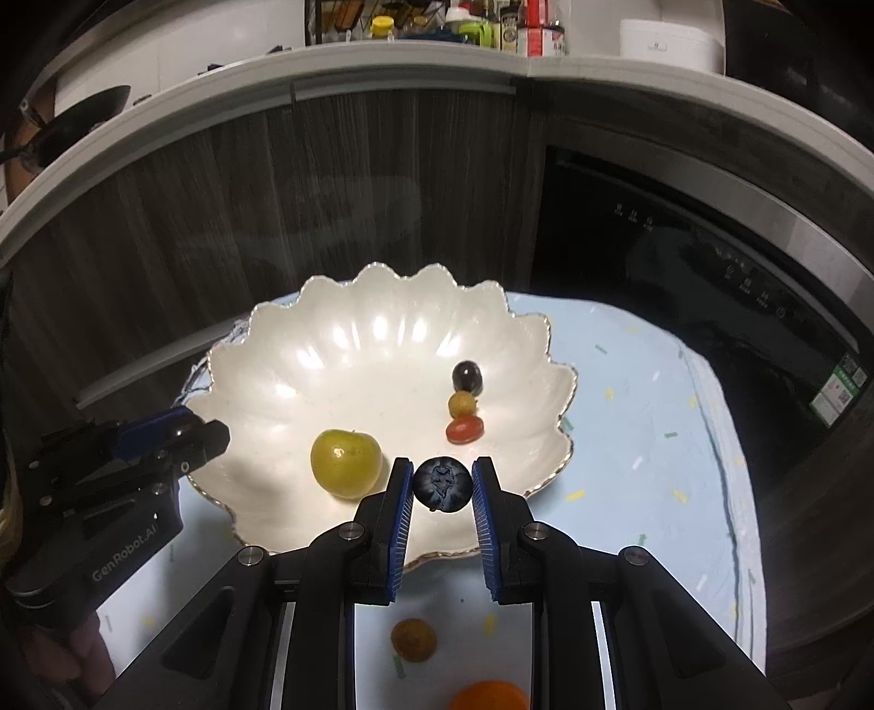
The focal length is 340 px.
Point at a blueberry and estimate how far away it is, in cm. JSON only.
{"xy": [442, 484], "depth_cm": 10.8}
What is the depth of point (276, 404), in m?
0.271
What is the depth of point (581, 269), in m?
0.523
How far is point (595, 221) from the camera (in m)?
0.449
